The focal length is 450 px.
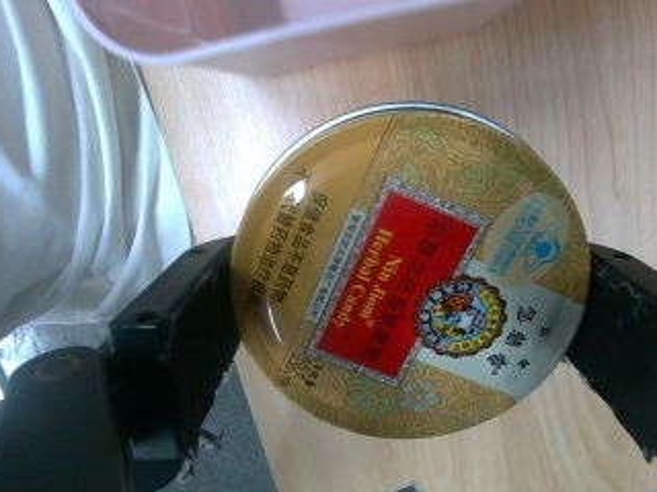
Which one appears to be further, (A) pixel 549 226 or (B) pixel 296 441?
(B) pixel 296 441

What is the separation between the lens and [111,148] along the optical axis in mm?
273

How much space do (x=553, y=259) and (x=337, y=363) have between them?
0.04 m

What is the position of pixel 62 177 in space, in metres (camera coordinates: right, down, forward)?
(-0.154, -0.040, 0.269)

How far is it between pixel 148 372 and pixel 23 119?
244 mm

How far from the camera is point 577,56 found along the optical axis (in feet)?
0.77

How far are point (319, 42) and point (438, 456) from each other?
11.35 inches

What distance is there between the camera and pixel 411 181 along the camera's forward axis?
76 millimetres

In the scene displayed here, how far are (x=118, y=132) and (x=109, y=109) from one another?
0.01 m

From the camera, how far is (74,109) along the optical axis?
10.43 inches

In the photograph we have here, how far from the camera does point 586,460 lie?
1.027 ft

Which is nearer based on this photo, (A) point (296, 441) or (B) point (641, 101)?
(B) point (641, 101)

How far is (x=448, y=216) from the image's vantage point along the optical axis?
77 mm

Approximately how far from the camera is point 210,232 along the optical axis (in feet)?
0.94

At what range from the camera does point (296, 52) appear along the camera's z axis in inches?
8.30

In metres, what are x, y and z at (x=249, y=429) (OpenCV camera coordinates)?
(-0.180, 0.423, 1.039)

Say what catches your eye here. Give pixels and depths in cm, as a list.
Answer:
- white garment (35,175): 25.9 cm

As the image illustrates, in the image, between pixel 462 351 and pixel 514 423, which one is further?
pixel 514 423
